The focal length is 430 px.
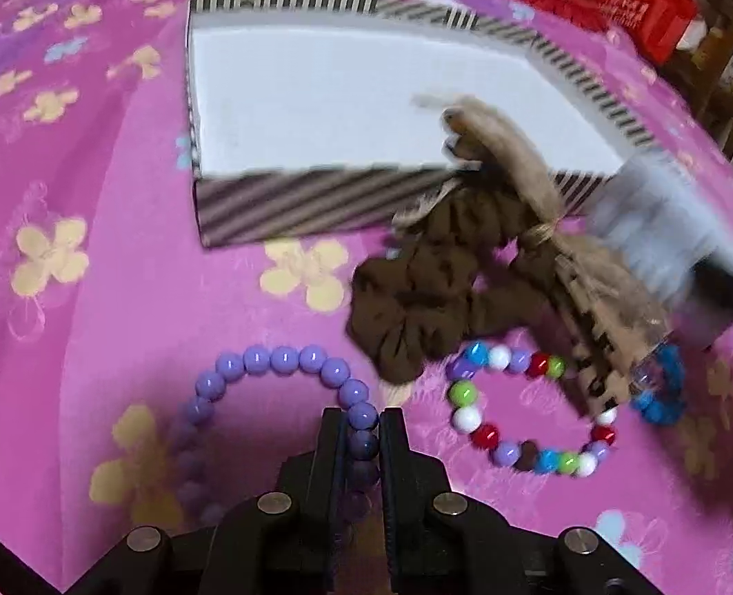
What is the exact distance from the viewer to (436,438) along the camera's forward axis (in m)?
0.135

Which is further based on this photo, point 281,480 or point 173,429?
point 173,429

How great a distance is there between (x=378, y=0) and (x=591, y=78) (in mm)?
199

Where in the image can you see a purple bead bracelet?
[269,362]

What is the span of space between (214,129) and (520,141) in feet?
0.478

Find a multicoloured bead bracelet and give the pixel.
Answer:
(531, 408)

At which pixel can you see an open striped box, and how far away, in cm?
(338, 105), 22.8 cm

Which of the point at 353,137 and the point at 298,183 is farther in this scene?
the point at 353,137

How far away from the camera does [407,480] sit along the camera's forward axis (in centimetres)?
8.4

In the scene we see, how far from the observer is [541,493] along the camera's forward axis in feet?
0.432

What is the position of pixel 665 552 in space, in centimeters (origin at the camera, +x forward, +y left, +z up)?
(12.5, -13.1, -10.9)

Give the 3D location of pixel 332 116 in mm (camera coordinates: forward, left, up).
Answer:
(220, 19, 100)

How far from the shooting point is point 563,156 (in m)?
0.267

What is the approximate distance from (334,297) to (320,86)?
0.152 m

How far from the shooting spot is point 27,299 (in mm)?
123

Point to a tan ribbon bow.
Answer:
[509,152]

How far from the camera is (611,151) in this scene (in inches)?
11.83

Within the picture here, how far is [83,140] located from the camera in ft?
0.567

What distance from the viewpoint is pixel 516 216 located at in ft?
0.448

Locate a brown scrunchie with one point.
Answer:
(420, 291)

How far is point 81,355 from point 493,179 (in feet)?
0.514
